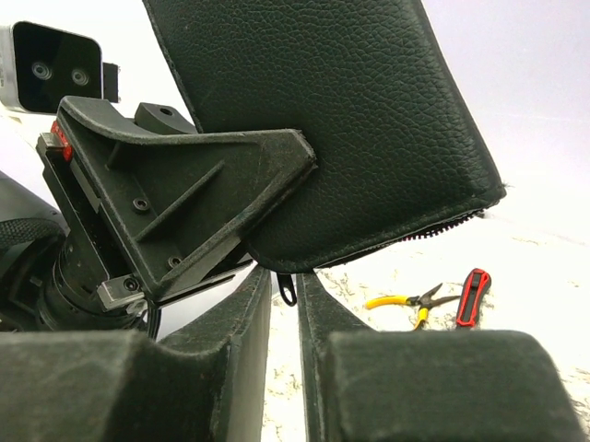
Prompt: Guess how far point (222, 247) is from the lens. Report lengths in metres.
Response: 0.134

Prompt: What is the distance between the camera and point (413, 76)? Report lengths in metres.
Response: 0.095

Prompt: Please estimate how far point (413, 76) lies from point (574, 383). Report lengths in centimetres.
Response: 55.7

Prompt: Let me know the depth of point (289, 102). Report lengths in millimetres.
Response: 117

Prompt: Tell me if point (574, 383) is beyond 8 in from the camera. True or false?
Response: true

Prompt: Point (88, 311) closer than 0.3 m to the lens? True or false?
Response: true

